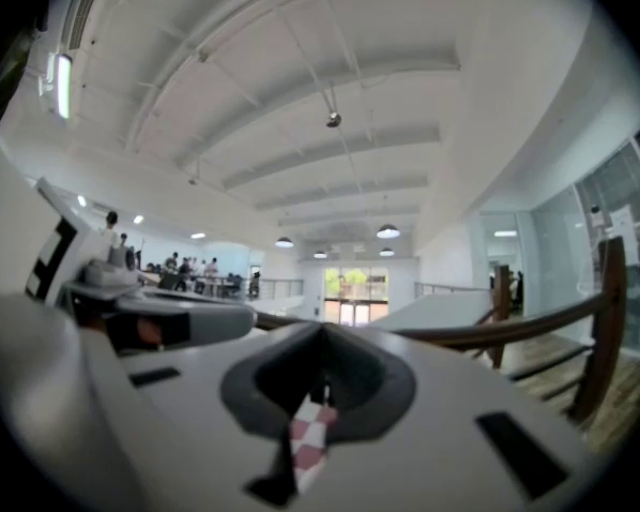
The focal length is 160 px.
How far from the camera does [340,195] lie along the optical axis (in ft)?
15.21

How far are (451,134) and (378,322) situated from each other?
10.936 ft

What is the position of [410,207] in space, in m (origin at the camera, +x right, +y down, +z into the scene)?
(3.169, -1.681, 5.073)

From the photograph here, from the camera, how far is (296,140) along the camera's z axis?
291.9cm

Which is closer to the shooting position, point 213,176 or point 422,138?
point 422,138

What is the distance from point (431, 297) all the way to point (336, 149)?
3.29 meters

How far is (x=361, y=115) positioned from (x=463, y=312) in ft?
11.00

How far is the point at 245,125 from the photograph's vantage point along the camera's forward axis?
2.12 metres

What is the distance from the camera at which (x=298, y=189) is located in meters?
4.77

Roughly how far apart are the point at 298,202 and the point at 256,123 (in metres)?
3.07

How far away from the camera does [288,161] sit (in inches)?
138.78

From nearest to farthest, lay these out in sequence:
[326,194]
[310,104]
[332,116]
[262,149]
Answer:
[332,116] → [310,104] → [262,149] → [326,194]

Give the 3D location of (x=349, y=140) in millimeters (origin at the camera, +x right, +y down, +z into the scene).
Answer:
(616, -2395, 2888)

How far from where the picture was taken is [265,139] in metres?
2.85

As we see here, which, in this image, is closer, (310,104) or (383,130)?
(310,104)

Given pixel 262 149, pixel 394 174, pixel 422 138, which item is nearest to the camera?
pixel 422 138

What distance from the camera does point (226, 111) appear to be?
199.2 centimetres

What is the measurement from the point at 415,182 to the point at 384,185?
0.88 m

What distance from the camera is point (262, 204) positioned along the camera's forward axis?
18.160 feet

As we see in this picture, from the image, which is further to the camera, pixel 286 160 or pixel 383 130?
pixel 286 160

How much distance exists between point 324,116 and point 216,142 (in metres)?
2.12

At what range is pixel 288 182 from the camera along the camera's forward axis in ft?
14.45

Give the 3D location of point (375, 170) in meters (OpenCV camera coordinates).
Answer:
(1.404, -2.153, 3.675)
